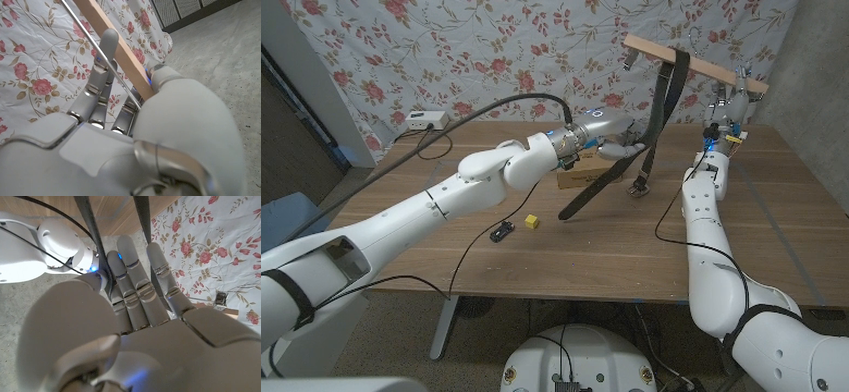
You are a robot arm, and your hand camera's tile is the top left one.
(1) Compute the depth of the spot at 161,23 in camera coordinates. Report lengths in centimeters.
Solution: The camera is 140.7 cm from the spot at 161,23.
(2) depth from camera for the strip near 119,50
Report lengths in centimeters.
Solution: The strip near 119,50 sits about 12.0 cm away.
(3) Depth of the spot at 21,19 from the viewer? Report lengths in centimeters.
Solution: Somewhere near 32.3 cm.
